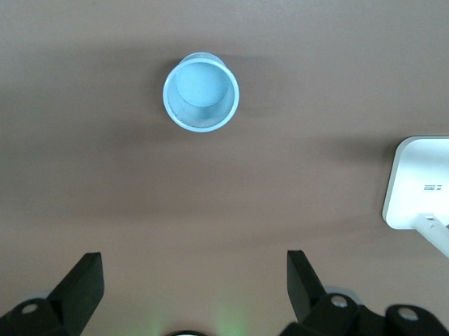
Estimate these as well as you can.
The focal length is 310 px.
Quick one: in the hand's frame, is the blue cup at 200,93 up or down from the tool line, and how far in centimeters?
Up: 9.8 cm
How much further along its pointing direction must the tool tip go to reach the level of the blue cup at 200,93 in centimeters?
31.1 cm
